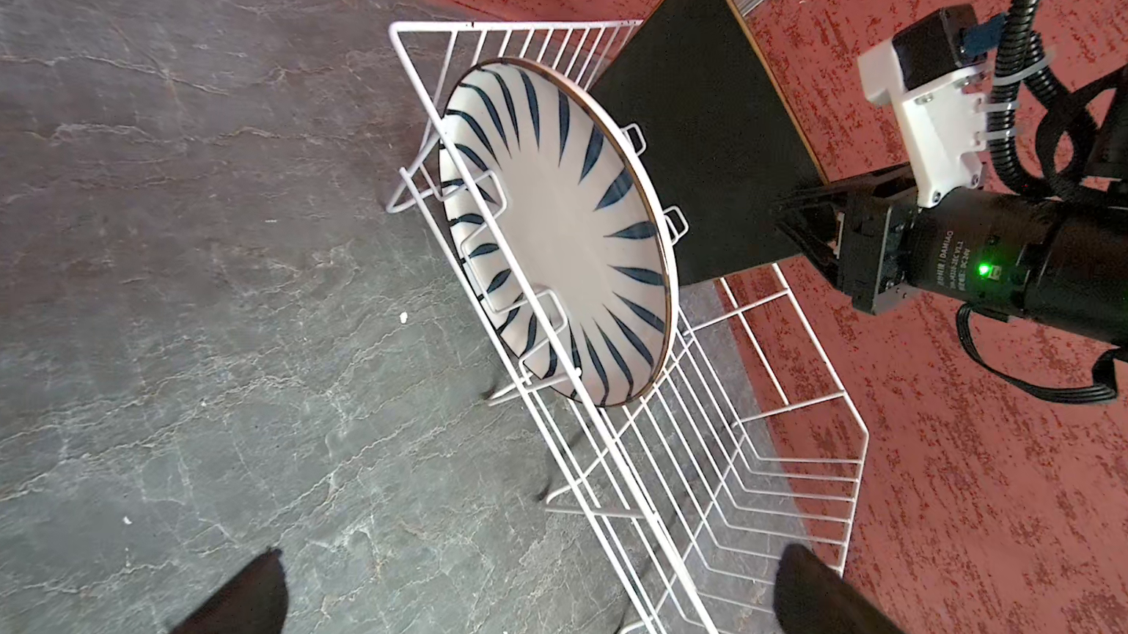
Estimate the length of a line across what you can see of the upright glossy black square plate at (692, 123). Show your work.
Actual span ~ 20.1 cm
Edge pixels: (649, 15), (768, 263)
Span in the image = sqrt((768 - 649)**2 + (263 - 15)**2) = 275 px
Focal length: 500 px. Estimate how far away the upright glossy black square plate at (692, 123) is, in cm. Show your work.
Depth = focal length * actual span / span in the image = 500 * 20.1 / 275 = 36.5 cm
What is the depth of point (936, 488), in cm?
55.7
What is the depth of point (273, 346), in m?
0.281
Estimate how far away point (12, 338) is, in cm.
21.5
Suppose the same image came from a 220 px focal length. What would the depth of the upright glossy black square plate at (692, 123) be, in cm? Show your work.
Depth = focal length * actual span / span in the image = 220 * 20.1 / 275 = 16.1 cm
